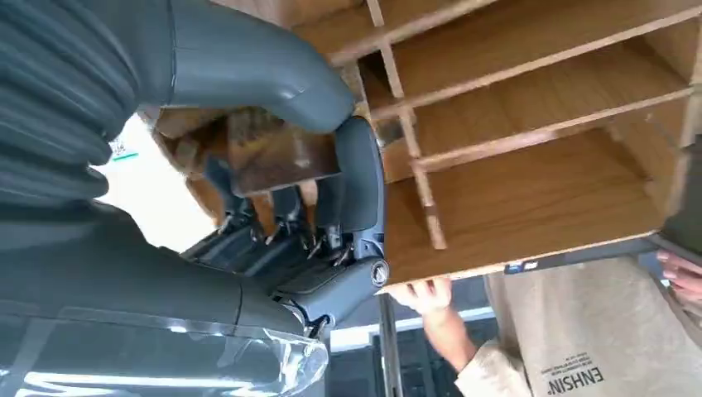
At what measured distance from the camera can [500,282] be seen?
768 millimetres

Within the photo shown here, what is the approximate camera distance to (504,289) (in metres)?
0.756

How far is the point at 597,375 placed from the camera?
0.616 metres

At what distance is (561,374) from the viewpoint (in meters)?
0.636

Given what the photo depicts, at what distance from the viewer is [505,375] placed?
655 millimetres

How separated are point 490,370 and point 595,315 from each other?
0.220 meters

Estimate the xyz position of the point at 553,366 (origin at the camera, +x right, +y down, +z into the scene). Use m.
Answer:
(0.366, 0.302, 0.646)

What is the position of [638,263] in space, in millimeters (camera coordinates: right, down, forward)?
(565, 123, 698)

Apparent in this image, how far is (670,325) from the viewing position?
623 mm

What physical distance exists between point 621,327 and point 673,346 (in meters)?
0.075

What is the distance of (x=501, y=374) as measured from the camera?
0.655 m

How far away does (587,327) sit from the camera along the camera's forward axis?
652 millimetres

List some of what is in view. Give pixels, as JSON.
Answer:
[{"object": "brown card", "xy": [277, 153]}]
